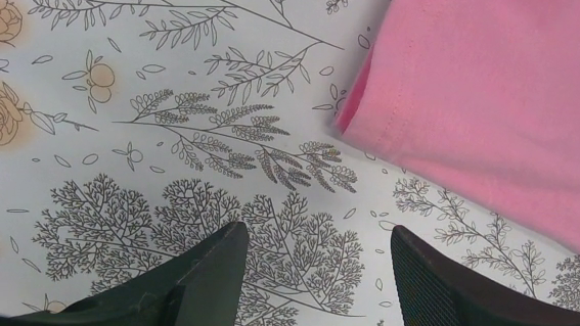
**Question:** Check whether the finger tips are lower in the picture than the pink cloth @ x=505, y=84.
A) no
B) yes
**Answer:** B

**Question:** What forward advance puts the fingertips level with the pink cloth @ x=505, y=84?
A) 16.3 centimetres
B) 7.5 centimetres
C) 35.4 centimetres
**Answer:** B

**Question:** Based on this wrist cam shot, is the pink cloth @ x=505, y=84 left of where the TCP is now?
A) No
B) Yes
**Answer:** A

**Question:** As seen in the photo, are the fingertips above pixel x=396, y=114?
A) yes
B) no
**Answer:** B

